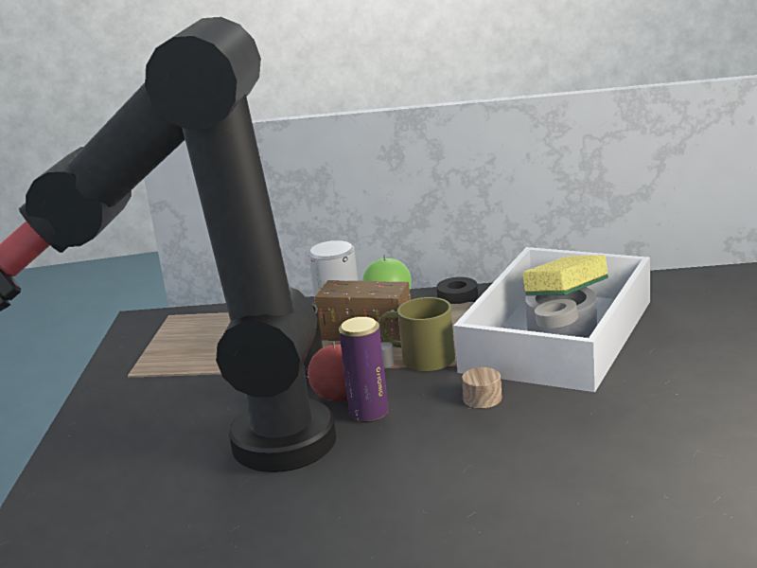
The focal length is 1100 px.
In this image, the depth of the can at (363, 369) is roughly 1.43 m.
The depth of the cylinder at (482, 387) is 1.45 m.
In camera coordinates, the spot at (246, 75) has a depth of 1.23 m.
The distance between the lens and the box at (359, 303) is 1.66 m.
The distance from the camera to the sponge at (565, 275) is 1.59 m.
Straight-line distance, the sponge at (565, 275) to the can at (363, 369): 0.35 m.
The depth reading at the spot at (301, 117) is 2.09 m.
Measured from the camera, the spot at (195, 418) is 1.52 m away.
